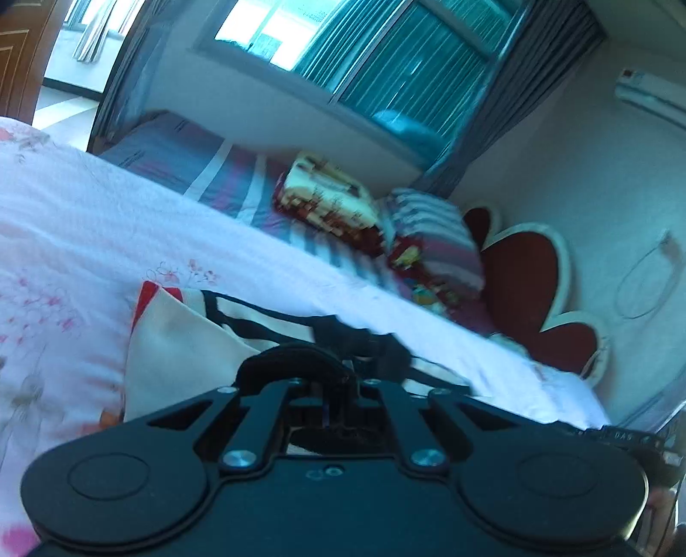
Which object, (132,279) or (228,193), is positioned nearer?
(132,279)

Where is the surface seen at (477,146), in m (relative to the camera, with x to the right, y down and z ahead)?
(0.870, -0.878, 1.661)

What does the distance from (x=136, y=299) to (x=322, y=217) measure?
3.322 feet

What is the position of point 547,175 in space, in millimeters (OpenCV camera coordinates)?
(1284, -693, 1516)

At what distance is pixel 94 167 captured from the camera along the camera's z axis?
31.6cm

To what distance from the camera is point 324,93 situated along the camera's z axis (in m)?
1.478

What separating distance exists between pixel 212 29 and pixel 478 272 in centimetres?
185.2

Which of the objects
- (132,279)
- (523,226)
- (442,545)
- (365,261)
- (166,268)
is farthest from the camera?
(523,226)

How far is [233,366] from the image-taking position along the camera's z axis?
24.4 cm

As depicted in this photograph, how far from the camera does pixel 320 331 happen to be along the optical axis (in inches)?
13.69

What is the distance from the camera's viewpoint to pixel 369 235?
1.258 metres

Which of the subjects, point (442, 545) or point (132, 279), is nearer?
point (442, 545)

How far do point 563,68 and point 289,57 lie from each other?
175.3cm

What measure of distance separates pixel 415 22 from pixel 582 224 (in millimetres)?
1447

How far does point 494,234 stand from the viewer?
5.535ft

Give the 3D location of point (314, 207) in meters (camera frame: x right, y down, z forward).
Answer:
(-0.075, -0.312, 1.178)

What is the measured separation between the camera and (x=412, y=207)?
1.558 metres

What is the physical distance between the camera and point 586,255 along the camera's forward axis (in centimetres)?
119.2

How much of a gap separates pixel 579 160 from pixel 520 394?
1.592 m

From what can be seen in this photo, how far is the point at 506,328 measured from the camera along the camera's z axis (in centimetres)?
142.6

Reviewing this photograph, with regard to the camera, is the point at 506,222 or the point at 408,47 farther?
the point at 506,222

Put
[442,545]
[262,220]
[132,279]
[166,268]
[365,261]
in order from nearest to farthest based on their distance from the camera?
[442,545] → [132,279] → [166,268] → [262,220] → [365,261]

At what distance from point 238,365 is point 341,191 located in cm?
119.7
